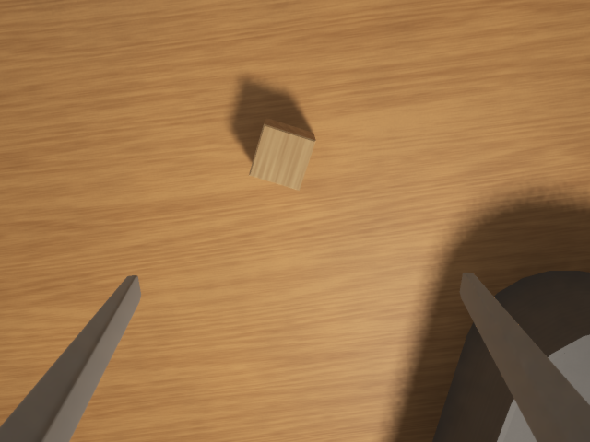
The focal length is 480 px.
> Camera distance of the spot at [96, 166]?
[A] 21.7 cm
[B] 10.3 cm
A
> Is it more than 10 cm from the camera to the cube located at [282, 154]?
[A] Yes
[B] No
A
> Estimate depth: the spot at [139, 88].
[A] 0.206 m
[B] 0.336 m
A
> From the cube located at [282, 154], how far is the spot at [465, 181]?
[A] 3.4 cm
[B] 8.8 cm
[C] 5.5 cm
B
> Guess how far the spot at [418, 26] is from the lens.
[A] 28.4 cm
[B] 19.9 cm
B
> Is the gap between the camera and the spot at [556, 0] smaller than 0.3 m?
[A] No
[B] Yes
B
